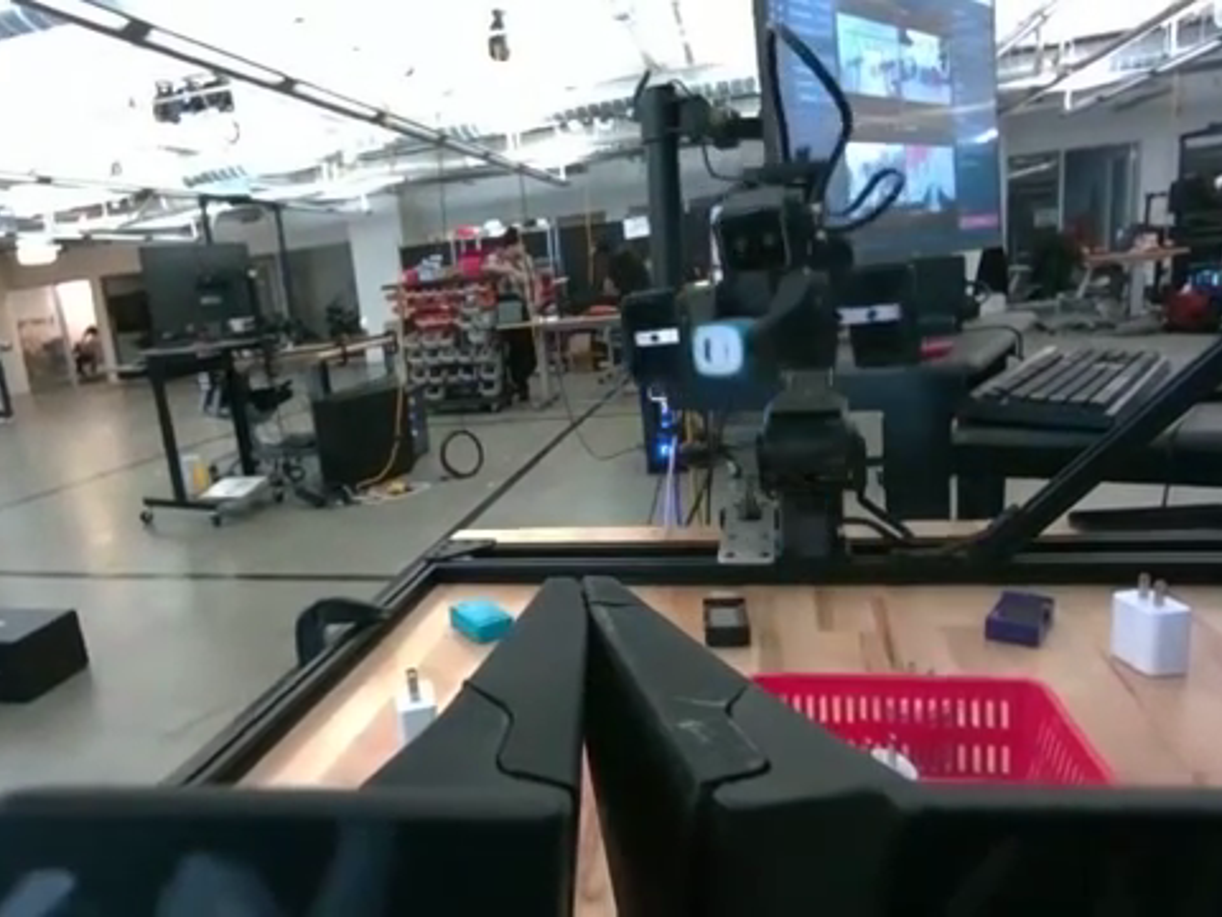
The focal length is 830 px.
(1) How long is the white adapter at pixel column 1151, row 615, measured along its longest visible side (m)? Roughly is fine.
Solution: About 0.06 m.
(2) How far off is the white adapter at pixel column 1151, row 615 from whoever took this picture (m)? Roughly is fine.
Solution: Maybe 0.52 m.
